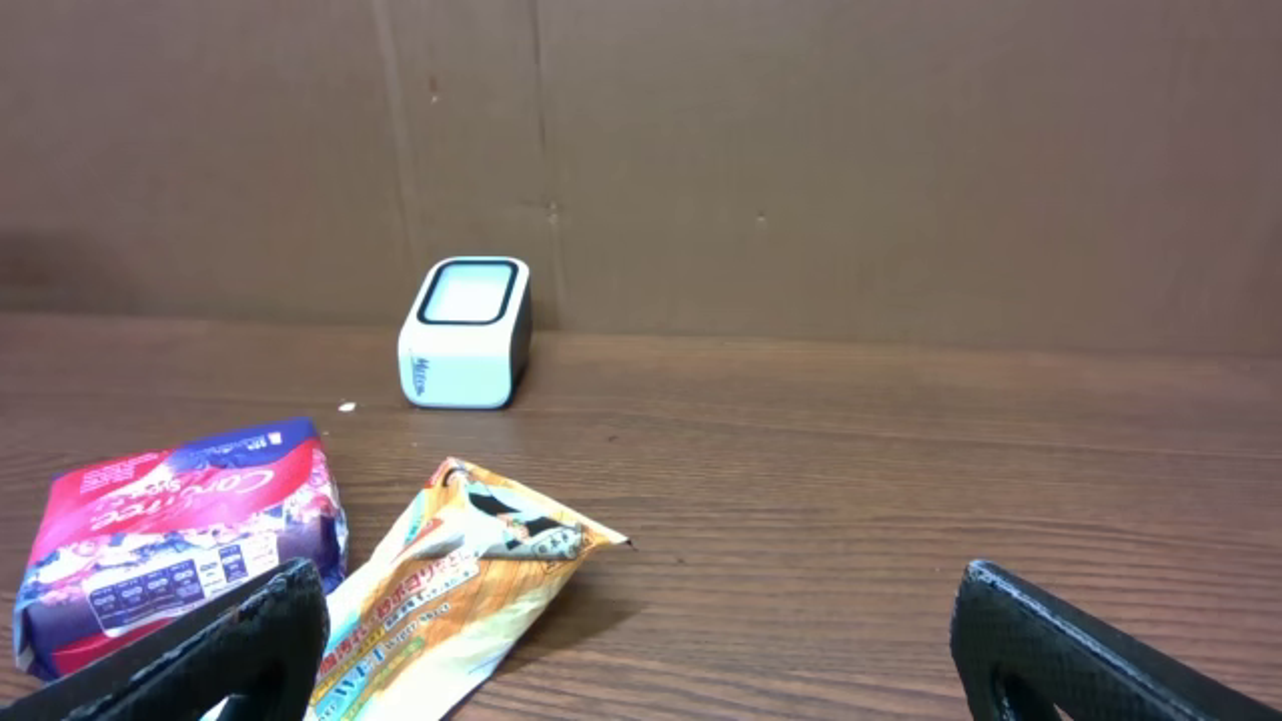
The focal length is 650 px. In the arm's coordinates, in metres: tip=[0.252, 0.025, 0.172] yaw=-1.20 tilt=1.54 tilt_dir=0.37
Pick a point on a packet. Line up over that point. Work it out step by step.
Packet: at (483, 549)
Going straight down, the gripper lands: below the picture
Gap right in the picture ~ -0.073 m
Gap up in the picture ~ 0.156 m
Picture right, in the arm's axes = (cos(yaw), sin(yaw)) = (cos(-1.20), sin(-1.20)) = (0.362, -0.932)
Picture up, in the arm's axes = (-sin(yaw), cos(yaw)) = (0.932, 0.362)
Move = gap right * picture right + gap up * picture up = -0.073 * (0.362, -0.932) + 0.156 * (0.932, 0.362) = (0.119, 0.125) m
Goal = tip + move = (0.252, 0.025) + (0.119, 0.125) = (0.371, 0.150) m
Length of the move = sqrt(0.119**2 + 0.125**2) = 0.173 m
Lined up to begin with (within 0.02 m)? 0.173 >= 0.02, so no
